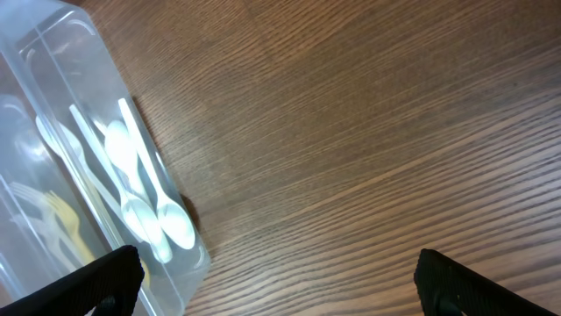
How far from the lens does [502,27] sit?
0.640 feet

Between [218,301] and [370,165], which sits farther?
[218,301]

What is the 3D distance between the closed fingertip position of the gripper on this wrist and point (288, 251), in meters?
0.20

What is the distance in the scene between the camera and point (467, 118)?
0.705ft

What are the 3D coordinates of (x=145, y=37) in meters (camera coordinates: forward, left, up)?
(0.259, 0.121, 0.109)

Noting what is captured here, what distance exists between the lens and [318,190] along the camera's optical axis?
258 mm

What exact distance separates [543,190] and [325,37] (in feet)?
0.67

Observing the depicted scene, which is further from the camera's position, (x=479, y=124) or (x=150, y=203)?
(x=150, y=203)

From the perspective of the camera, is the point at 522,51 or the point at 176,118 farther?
the point at 176,118

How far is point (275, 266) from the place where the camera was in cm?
28.9

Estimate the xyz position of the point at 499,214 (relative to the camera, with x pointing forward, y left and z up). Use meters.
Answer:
(0.227, -0.178, -0.047)

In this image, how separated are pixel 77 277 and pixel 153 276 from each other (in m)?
0.30

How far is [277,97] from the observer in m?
0.24

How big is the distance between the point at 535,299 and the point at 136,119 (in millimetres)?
392

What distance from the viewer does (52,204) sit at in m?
0.34

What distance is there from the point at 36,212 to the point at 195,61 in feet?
0.96

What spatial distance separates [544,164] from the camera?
0.21 m

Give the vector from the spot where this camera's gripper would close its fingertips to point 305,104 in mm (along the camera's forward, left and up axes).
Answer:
(146, -23, 79)

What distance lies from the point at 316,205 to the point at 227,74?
5.61 inches

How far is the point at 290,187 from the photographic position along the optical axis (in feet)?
0.86

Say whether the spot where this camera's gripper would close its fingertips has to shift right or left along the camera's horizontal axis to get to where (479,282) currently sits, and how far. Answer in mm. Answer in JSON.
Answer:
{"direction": "right", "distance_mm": 49}

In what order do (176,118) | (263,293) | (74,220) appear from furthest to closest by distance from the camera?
(74,220) > (263,293) > (176,118)

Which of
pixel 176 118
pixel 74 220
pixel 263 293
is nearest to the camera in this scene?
pixel 176 118

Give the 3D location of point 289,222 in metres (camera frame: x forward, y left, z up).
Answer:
(0.273, -0.011, -0.063)

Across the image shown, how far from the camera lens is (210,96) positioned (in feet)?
0.85

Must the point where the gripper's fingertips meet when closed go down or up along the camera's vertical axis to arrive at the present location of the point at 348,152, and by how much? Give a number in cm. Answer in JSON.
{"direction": "up", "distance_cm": 3.9}

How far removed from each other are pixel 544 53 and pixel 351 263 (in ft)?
0.72
